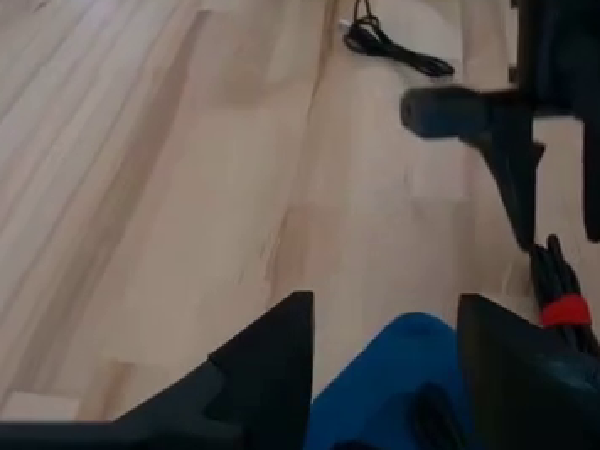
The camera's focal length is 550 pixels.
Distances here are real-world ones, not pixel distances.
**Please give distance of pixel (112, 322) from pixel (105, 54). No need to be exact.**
30 cm.

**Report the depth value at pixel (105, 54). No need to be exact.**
54 cm.

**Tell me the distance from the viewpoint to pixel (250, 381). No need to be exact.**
7 cm.

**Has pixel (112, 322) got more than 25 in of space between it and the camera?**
No.

